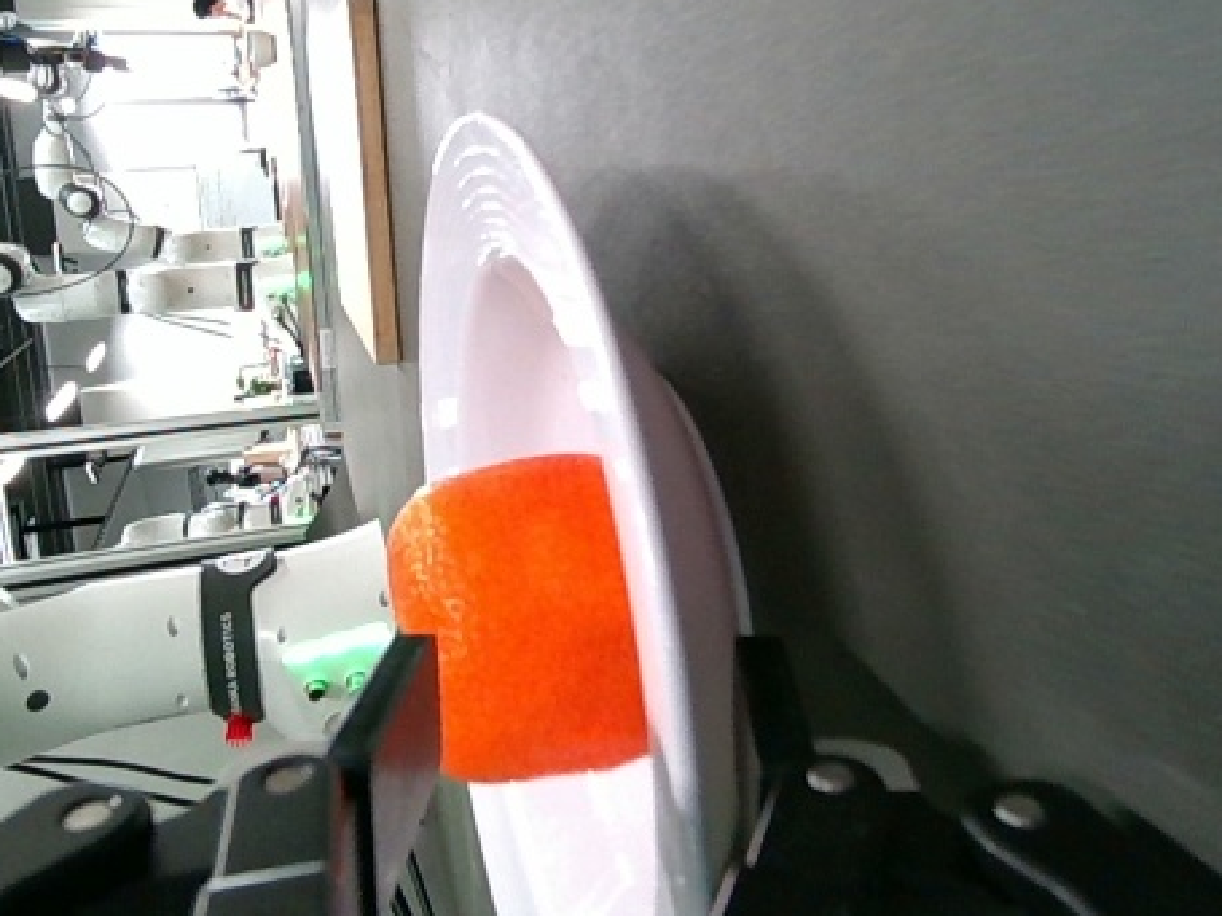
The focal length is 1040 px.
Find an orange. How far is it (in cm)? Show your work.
Position in the image: (530, 605)
Edges: (489, 469), (540, 776)
Span in pixels = √((540 - 489)² + (776 - 469)²) = 311 px
Real span ≈ 5.7 cm
Depth = focal length × real span / span in pixels = 1040 × 5.7 / 311 = 19.1 cm
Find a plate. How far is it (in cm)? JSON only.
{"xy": [541, 366], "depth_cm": 26.4}
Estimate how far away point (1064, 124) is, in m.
0.110
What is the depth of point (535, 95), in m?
0.303
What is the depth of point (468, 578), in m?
0.186
